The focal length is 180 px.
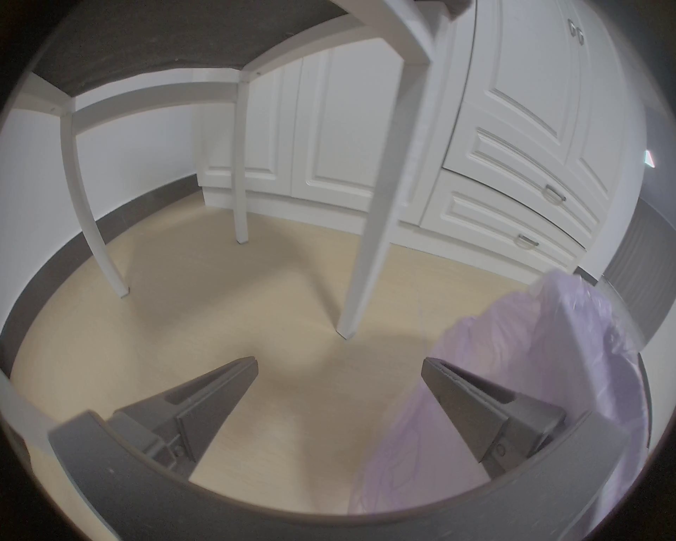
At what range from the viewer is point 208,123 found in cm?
40.1

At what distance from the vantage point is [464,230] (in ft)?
1.58

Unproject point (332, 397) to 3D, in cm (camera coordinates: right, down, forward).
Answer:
(-0.7, 17.0, 21.8)

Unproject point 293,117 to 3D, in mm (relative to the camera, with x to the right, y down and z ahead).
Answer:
(-117, -407, 386)

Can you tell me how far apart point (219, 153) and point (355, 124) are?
0.44 meters

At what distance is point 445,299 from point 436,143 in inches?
15.44

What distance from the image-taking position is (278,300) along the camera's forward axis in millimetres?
335

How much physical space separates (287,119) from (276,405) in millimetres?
614

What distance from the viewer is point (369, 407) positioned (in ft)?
0.70

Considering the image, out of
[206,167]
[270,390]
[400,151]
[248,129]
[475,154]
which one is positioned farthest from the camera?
[206,167]

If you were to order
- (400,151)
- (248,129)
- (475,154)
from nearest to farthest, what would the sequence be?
(400,151) < (475,154) < (248,129)

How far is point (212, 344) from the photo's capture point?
9.48 inches

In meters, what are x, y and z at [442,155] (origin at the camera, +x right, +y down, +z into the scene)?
(0.267, -0.295, 0.375)

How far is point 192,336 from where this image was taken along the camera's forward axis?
9.50 inches

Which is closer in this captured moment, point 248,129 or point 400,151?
point 400,151

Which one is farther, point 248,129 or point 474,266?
point 474,266

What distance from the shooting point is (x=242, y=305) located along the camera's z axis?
1.020ft

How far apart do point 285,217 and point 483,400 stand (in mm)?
640

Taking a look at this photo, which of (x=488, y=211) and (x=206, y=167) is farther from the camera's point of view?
(x=206, y=167)

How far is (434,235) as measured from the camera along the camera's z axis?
52.3 centimetres

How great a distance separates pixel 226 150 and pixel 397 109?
1.961 ft

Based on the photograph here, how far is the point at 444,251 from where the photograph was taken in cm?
54.8

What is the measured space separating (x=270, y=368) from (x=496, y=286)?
2.238ft
